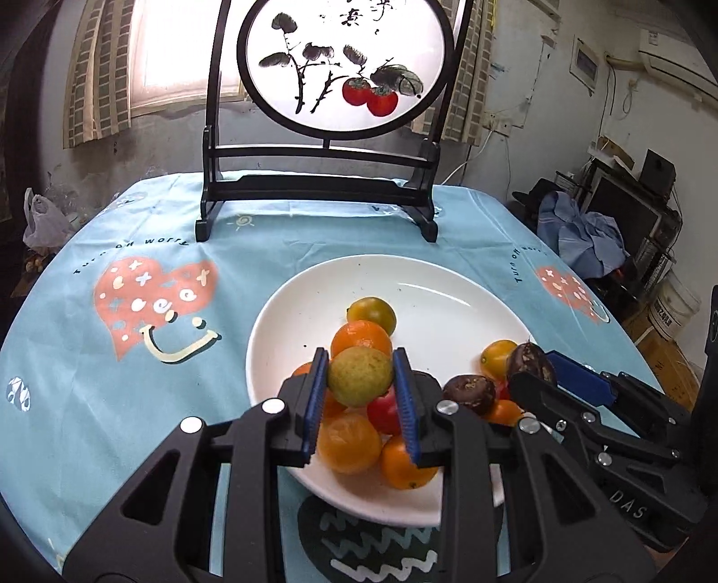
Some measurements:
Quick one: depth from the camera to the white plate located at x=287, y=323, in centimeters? It's roughly 22.0 centimeters from the lens.
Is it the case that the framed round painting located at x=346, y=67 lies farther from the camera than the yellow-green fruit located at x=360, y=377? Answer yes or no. Yes.
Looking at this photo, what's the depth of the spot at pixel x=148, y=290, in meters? 0.226 meters, roughly.
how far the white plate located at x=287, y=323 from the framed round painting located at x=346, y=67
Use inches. My estimate is 13.3 inches.
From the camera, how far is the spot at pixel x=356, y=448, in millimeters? 134 millimeters.
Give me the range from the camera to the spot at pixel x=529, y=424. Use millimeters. Maybe 63 millimeters.
